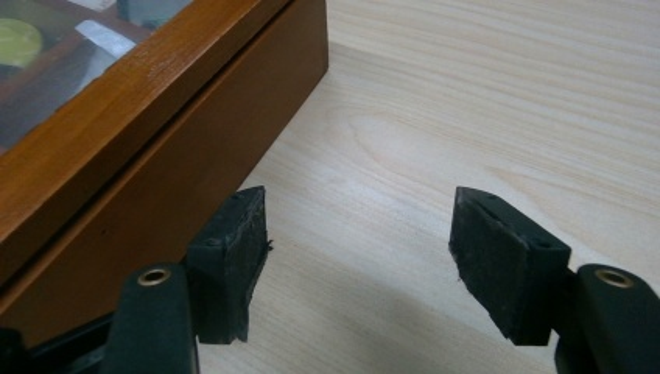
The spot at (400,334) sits 120 millimeters from the camera.
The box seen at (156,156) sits 103 millimeters from the camera.
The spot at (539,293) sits 67 millimeters from the camera.
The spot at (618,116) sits 163 millimeters from the camera.
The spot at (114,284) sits 105 millimeters from the camera.
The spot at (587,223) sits 136 millimeters from the camera.
